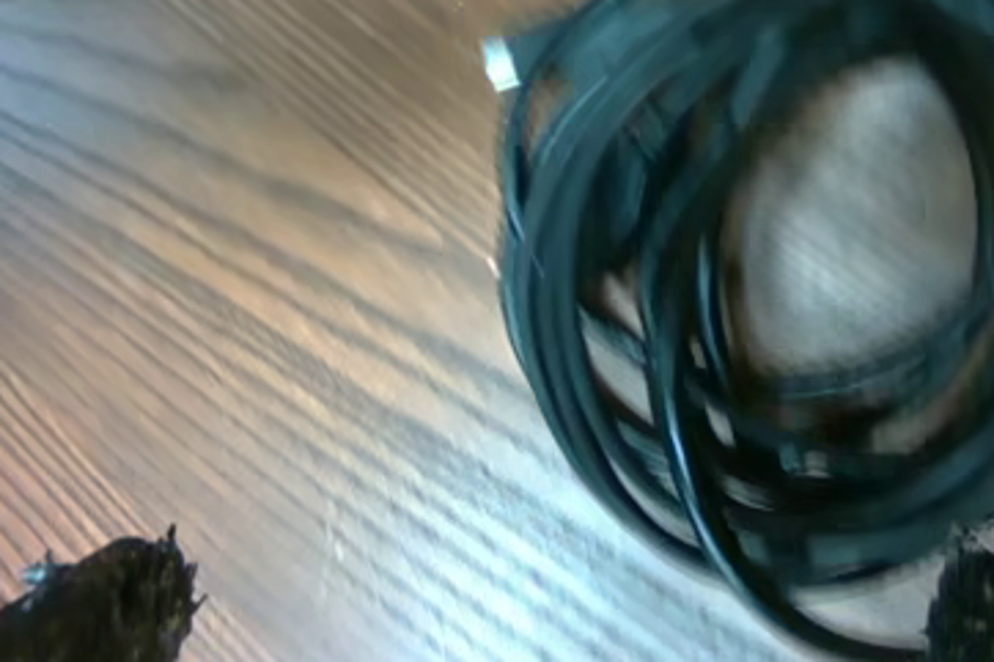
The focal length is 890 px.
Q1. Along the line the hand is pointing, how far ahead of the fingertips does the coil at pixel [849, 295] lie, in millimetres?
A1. About 77 millimetres.

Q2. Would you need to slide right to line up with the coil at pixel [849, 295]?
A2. Yes

